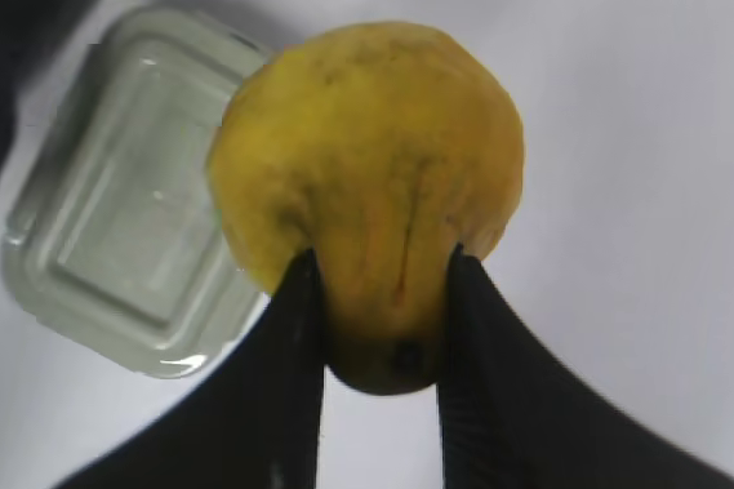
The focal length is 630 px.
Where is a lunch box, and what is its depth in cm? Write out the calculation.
Location: (123, 247)
Endpoints: (91, 349), (240, 33)
Apparent span = √((240 - 91)² + (349 - 33)²) = 349 px
Actual span ≈ 14.7 cm
Depth = focal length · actual span / apparent span = 630 · 14.7 / 349 = 26.5 cm
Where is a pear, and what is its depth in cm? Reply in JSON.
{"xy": [368, 195], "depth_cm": 11.0}
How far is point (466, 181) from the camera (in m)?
0.12
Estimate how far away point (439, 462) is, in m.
0.34
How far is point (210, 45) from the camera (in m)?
0.26
